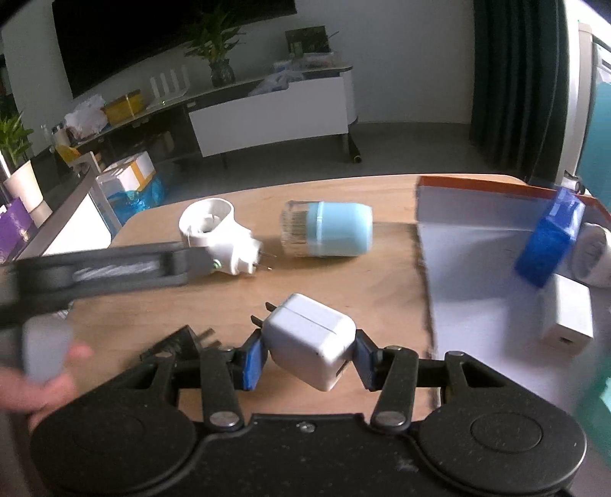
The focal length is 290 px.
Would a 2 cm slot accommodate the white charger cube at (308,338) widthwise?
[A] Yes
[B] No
[B]

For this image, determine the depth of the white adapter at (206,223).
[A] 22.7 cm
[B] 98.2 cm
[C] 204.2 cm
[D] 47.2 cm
[A]

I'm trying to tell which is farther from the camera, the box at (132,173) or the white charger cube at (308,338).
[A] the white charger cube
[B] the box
[B]

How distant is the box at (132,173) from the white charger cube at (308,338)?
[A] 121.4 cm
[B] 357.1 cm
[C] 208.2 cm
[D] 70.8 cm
[A]

